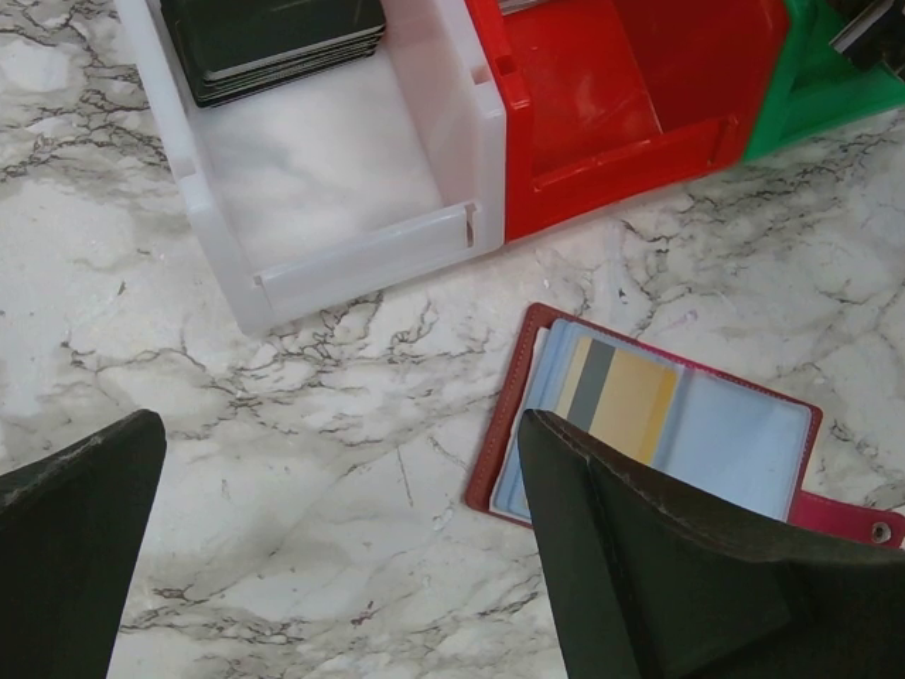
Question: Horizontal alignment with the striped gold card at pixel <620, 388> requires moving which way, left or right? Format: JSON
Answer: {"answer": "right"}

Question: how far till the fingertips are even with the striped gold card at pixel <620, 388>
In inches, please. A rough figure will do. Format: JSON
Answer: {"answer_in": 4}

